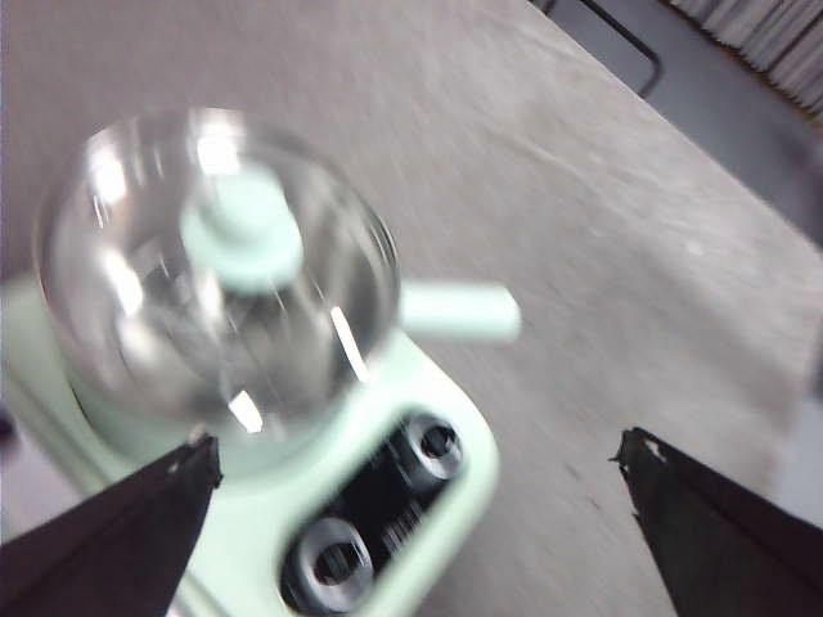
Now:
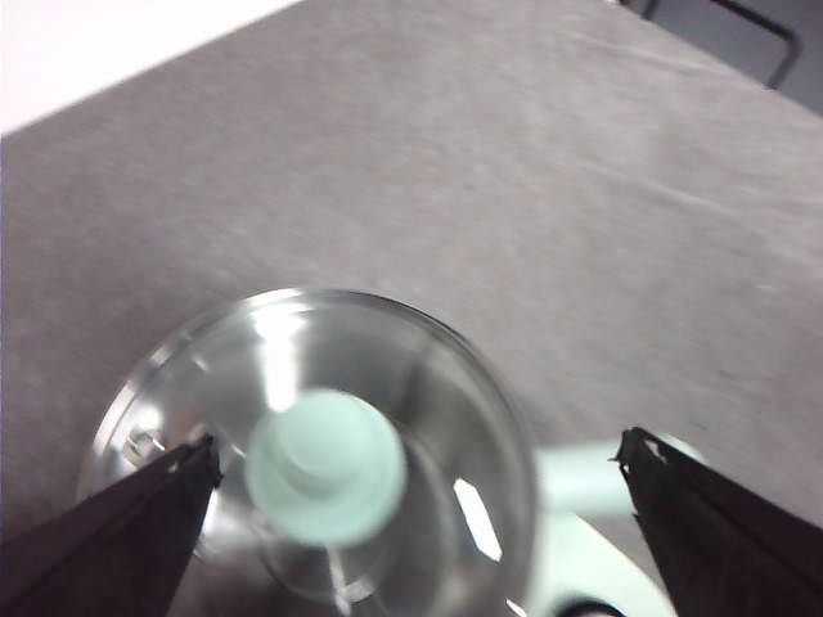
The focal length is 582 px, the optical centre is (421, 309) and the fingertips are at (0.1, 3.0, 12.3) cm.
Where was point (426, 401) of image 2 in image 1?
[322, 245]
